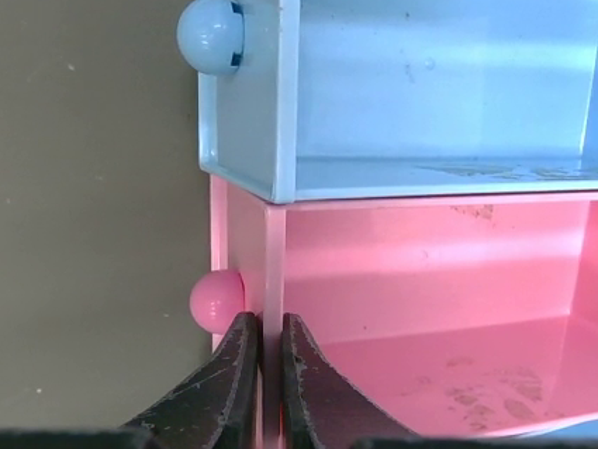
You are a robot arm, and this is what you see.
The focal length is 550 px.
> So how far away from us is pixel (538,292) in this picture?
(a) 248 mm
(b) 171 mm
(a) 248 mm
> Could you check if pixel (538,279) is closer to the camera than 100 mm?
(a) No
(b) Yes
(a) No
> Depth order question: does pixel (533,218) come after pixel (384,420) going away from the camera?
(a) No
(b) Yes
(b) Yes
